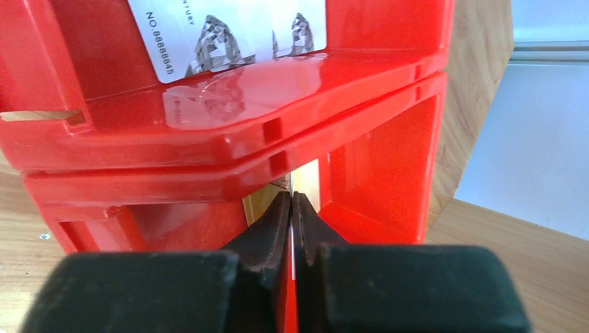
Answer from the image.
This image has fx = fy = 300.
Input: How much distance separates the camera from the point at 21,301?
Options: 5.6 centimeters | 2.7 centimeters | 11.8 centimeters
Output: 11.8 centimeters
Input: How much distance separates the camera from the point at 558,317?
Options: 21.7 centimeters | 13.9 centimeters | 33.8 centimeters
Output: 33.8 centimeters
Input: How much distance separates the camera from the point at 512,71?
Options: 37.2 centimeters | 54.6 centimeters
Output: 54.6 centimeters
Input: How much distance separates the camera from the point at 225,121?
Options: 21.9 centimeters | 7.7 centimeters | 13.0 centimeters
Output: 7.7 centimeters
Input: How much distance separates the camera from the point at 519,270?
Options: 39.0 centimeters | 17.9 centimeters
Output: 39.0 centimeters
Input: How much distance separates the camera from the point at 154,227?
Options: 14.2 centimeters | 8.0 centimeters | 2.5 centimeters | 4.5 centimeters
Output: 14.2 centimeters
